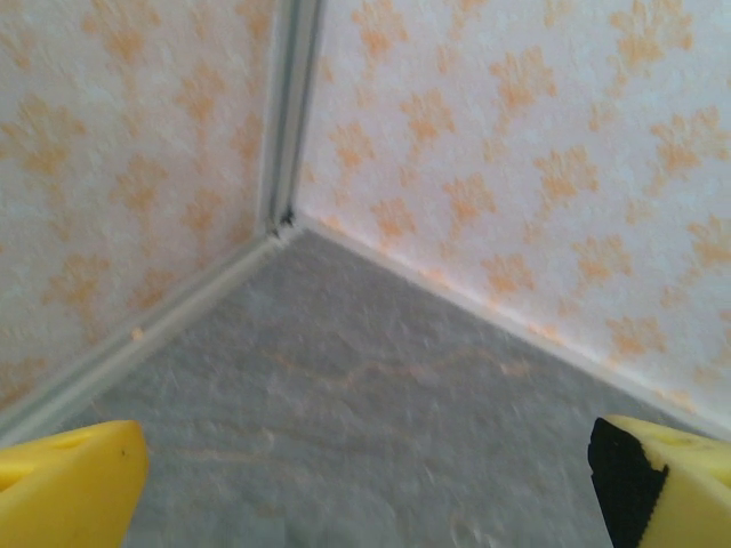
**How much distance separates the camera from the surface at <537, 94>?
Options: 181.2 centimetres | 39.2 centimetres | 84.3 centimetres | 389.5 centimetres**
39.2 centimetres

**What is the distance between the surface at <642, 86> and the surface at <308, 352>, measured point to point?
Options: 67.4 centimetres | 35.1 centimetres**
35.1 centimetres

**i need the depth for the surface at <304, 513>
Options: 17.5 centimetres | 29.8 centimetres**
29.8 centimetres

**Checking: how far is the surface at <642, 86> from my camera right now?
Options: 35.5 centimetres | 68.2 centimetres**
35.5 centimetres

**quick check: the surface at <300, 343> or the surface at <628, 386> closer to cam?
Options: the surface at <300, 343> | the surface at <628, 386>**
the surface at <300, 343>

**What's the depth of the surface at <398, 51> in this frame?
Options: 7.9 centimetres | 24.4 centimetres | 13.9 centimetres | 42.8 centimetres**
42.8 centimetres

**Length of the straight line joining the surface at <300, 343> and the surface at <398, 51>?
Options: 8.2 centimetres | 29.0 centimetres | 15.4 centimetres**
29.0 centimetres

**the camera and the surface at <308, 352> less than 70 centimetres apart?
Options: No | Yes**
Yes

